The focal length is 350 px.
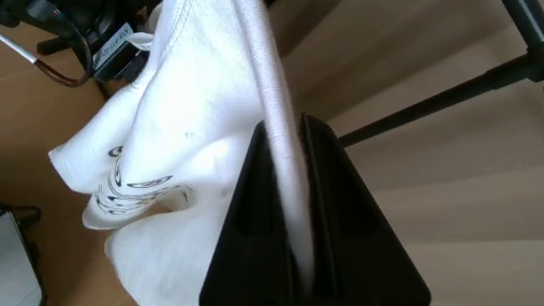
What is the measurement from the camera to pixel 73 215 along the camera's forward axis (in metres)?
1.096

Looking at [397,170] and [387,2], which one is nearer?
[387,2]

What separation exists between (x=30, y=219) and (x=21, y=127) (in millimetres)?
310

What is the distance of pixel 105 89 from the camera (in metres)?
1.216

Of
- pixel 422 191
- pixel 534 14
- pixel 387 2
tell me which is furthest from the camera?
pixel 422 191

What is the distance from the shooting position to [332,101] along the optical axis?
89.5cm

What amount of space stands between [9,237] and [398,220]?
1022 millimetres

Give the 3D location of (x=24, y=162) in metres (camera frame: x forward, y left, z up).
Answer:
(1.054, 0.773, -0.030)

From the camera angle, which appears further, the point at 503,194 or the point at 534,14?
the point at 503,194

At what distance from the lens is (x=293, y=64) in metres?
0.919

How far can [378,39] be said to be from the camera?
68.1 centimetres

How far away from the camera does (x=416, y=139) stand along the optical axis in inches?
30.32

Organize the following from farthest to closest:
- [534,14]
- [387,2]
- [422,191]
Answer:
1. [422,191]
2. [387,2]
3. [534,14]

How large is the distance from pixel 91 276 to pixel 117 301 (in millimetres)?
116

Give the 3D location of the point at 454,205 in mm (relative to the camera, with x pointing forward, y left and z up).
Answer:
(808, -425, -122)

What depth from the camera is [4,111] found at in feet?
3.455

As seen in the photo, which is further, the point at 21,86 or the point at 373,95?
the point at 21,86

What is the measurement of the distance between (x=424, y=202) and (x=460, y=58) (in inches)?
15.95

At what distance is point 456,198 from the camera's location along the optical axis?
786 mm

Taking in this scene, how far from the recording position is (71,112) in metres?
1.148

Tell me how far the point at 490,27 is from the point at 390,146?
0.368m

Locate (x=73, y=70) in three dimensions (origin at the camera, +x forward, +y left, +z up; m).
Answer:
(1.176, 0.693, 0.289)

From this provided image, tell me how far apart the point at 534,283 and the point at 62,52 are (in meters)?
1.485
